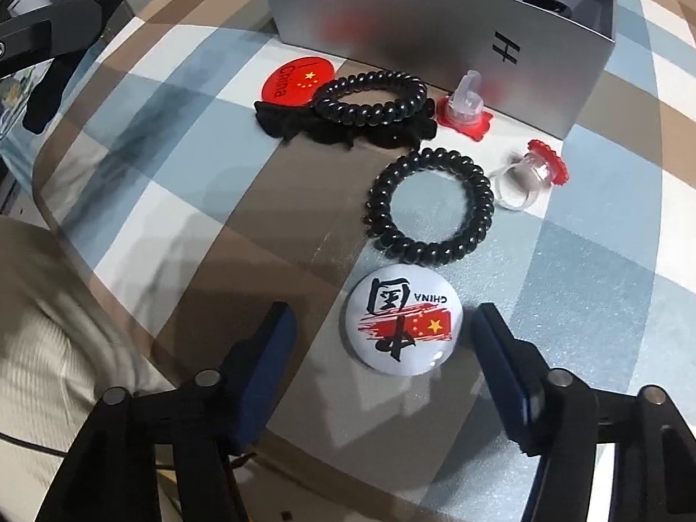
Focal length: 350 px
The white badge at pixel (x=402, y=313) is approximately 42mm in width.
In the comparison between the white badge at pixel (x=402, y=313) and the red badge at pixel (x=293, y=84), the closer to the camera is the white badge.
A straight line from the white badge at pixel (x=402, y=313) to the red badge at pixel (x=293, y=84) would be 129mm long.
